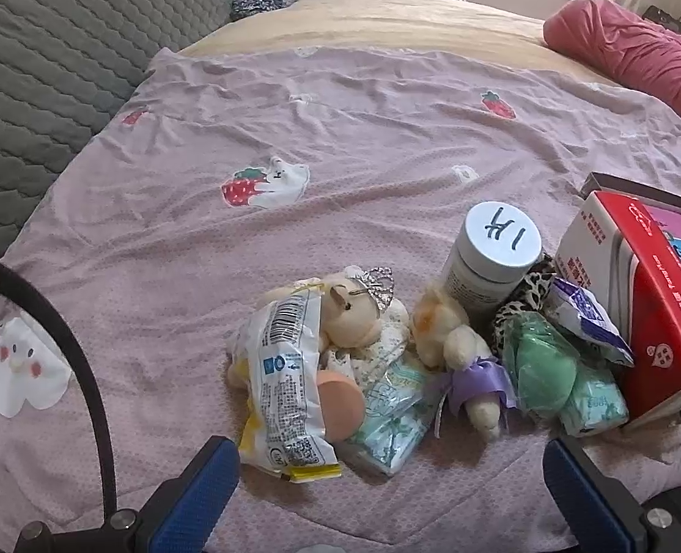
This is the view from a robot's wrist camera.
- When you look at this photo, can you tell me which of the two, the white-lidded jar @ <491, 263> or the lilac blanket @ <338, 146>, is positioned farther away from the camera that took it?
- the lilac blanket
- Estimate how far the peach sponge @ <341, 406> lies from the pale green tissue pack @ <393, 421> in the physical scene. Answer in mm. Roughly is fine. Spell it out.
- thirty-nine millimetres
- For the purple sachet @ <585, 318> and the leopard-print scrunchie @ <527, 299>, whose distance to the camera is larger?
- the leopard-print scrunchie
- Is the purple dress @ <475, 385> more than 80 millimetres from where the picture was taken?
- yes
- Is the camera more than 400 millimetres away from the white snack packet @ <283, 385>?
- no
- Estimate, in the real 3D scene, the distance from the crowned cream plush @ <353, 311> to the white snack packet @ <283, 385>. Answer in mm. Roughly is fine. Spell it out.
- sixty-five millimetres
